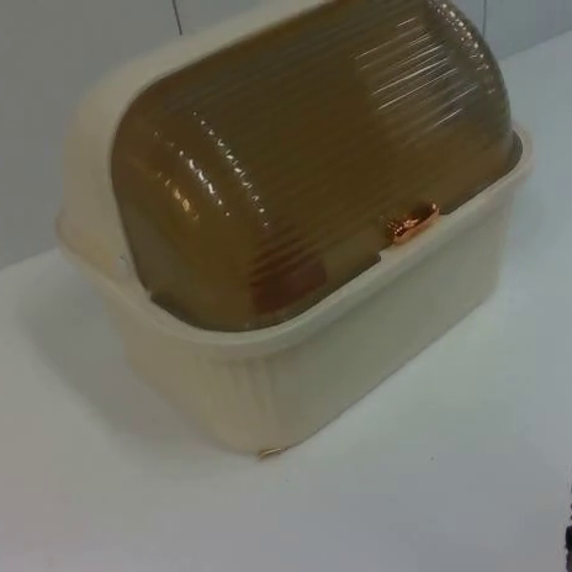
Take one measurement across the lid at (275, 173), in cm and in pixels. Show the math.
Real span ~ 29.8 cm
Edge pixels: (128, 243), (499, 69)
Apparent span = sqrt((499 - 128)**2 + (243 - 69)**2) = 410 px
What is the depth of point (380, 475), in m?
0.52
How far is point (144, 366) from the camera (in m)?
0.61
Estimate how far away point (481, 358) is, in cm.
59.9
